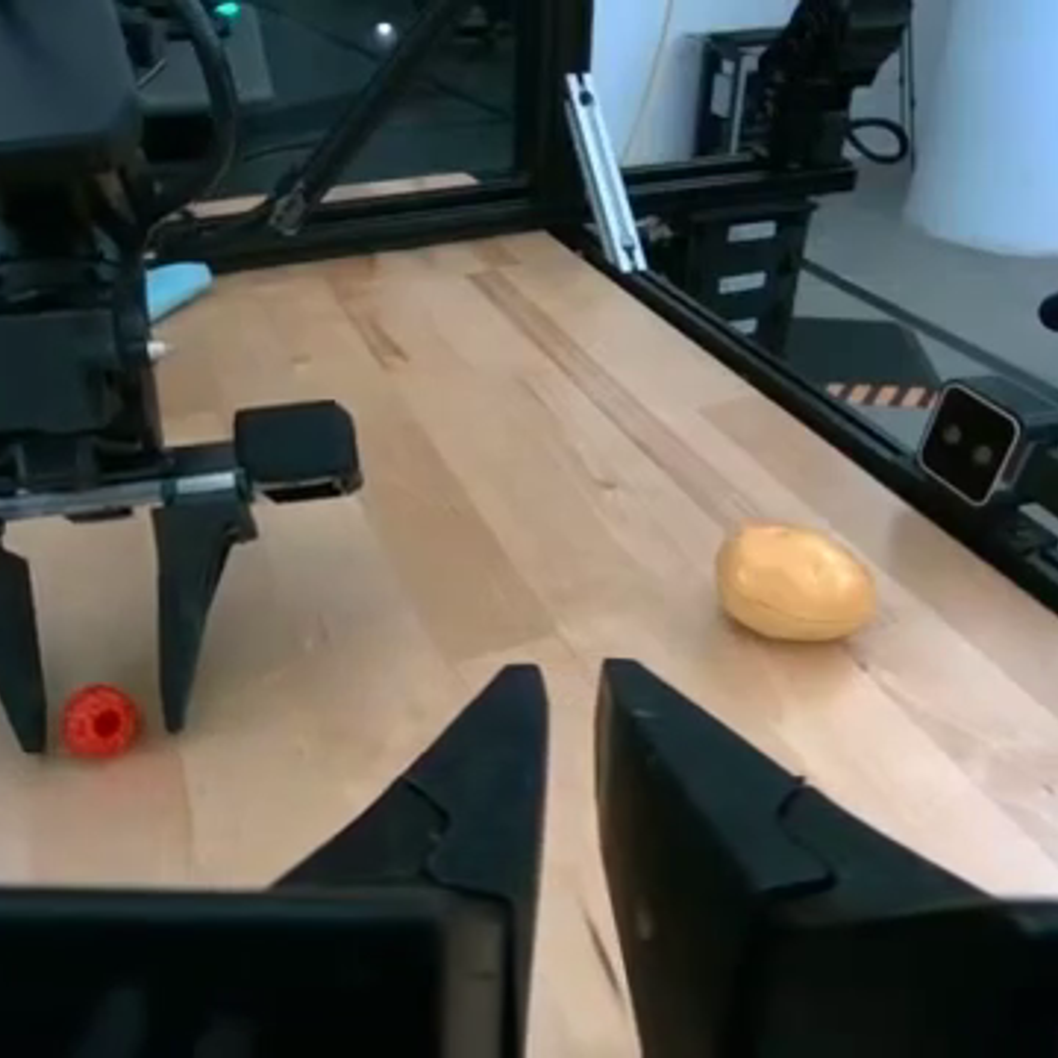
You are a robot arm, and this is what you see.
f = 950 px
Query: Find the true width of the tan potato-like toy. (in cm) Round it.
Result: I'd estimate 6 centimetres.
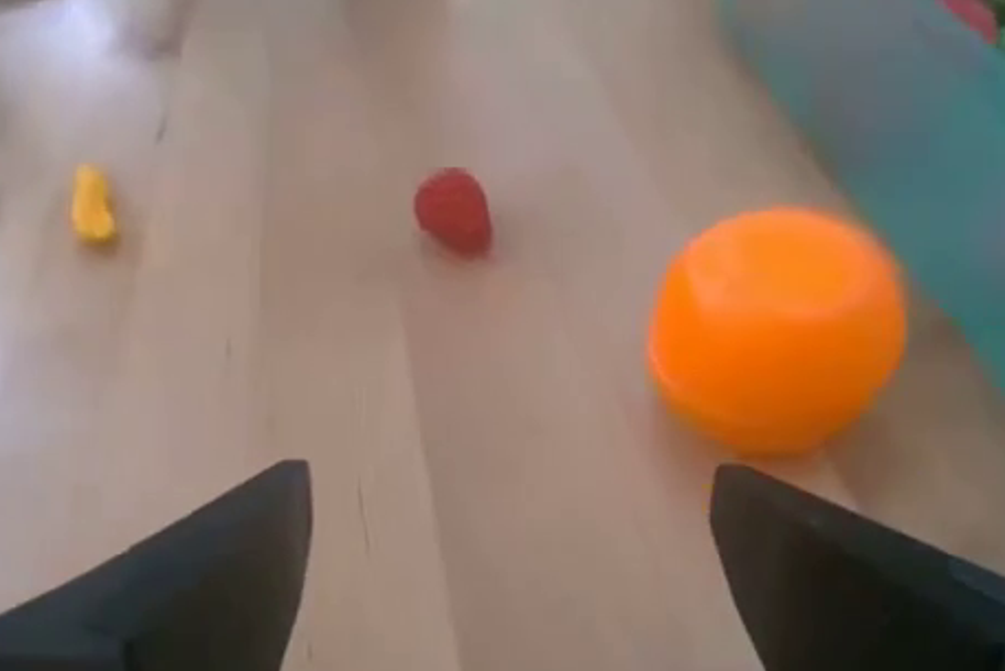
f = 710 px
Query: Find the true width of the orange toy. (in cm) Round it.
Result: I'd estimate 5 centimetres.
